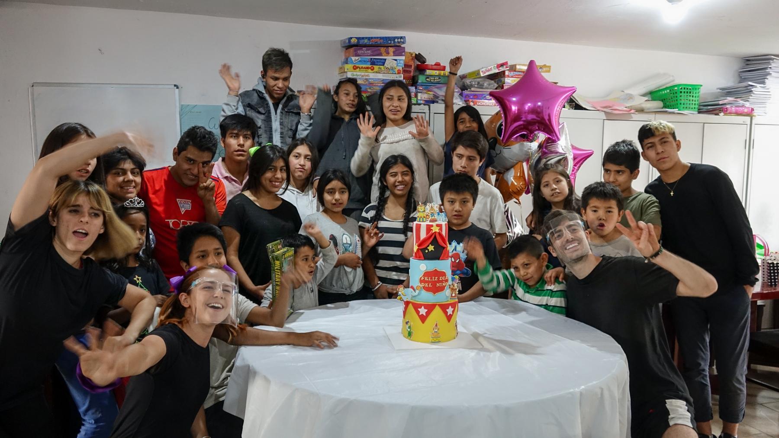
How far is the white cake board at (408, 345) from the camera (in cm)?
175.2
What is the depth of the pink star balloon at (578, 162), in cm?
368.4
